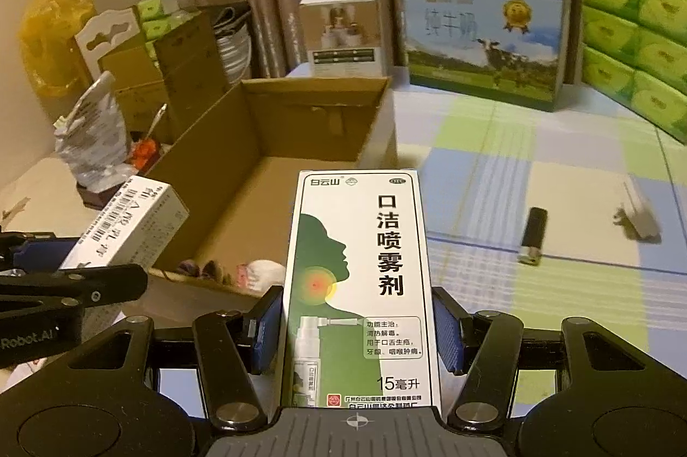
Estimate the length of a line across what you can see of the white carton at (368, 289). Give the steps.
True size ~ 4.8 cm
Endpoints: (284, 289), (430, 289)
Apparent size = 430 - 284 = 146 px
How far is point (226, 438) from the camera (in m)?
0.051
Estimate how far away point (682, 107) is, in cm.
49.3
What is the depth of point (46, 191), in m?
1.181
